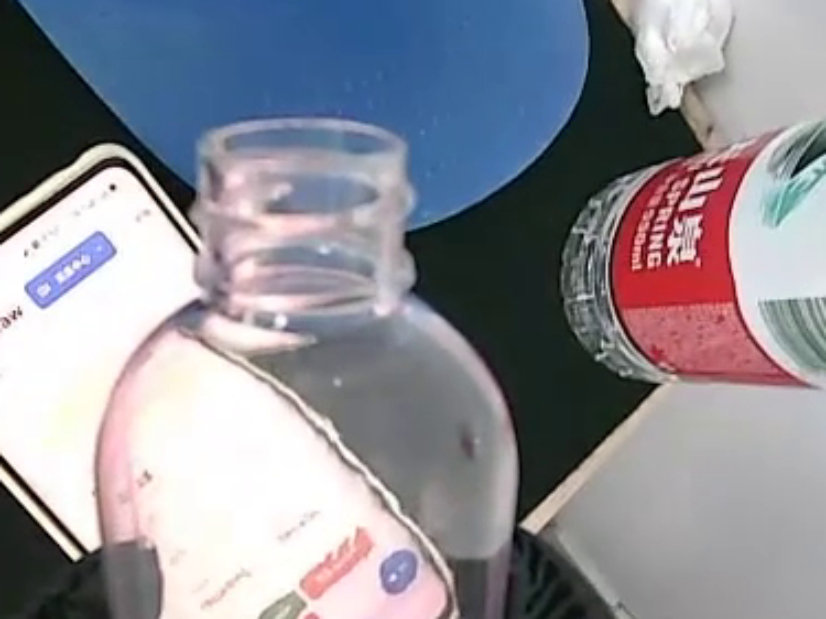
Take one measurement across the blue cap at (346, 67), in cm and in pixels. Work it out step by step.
Real size ≈ 13.2 cm
Edges: (75, 67), (584, 67)
Size in pixels = 584 − 75 = 509 px
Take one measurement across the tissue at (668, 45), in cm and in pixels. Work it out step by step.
Real size ≈ 2.5 cm
Edges: (635, 45), (723, 45)
Size in pixels = 723 − 635 = 88 px
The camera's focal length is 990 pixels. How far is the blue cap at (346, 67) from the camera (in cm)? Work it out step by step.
Depth = focal length × real size ÷ size in pixels = 990 × 13.2 ÷ 509 = 25.7 cm
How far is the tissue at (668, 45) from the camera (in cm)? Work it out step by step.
Depth = focal length × real size ÷ size in pixels = 990 × 2.5 ÷ 88 = 28.1 cm
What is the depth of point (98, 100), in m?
0.249
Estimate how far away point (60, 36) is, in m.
0.241
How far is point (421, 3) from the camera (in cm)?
25.3
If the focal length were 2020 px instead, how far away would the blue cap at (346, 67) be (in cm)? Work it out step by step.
Depth = focal length × real size ÷ size in pixels = 2020 × 13.2 ÷ 509 = 52.4 cm
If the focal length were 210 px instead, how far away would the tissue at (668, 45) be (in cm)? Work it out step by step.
Depth = focal length × real size ÷ size in pixels = 210 × 2.5 ÷ 88 = 6.0 cm
